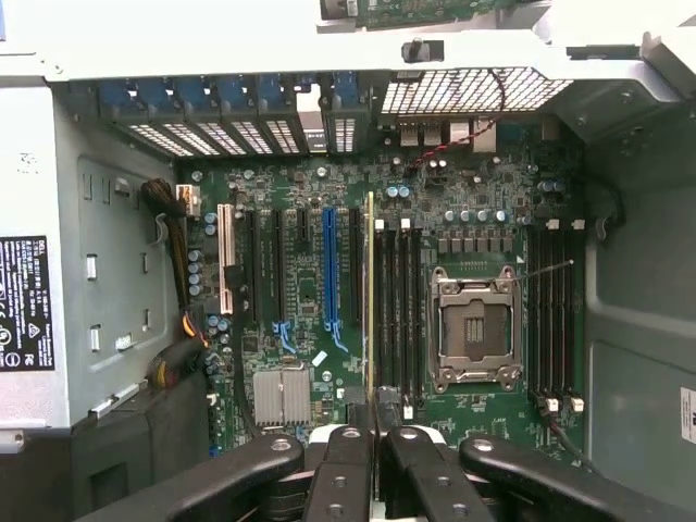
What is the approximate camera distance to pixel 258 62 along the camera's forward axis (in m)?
0.19

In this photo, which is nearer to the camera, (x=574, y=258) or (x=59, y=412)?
(x=59, y=412)

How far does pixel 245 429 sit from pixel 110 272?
0.581ft

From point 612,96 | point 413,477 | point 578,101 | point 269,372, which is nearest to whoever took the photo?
point 413,477

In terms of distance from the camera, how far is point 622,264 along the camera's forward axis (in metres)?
0.31

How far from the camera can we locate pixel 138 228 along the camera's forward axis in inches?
11.11

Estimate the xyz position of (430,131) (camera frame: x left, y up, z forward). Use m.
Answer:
(-0.064, 0.105, 0.330)

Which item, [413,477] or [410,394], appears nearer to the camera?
[413,477]

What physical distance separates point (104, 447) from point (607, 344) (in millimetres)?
343

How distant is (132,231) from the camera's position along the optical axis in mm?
274

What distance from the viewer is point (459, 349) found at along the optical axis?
1.142 ft

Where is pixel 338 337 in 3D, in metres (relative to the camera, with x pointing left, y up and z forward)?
(0.006, -0.056, 0.338)

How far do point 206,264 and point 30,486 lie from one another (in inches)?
7.23

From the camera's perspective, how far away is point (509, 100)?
28.7 centimetres

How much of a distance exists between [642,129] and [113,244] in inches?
12.86

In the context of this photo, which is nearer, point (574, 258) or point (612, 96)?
point (612, 96)

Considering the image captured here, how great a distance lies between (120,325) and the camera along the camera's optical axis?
25.5cm

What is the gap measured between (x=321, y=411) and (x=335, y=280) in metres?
0.11

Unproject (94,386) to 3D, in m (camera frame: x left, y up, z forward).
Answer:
(0.135, -0.064, 0.226)

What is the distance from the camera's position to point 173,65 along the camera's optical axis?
0.19 metres

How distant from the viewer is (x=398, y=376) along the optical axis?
349 millimetres

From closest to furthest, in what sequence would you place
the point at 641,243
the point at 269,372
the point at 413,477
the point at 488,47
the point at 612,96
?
the point at 413,477 < the point at 488,47 < the point at 612,96 < the point at 641,243 < the point at 269,372

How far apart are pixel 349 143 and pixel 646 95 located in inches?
6.92
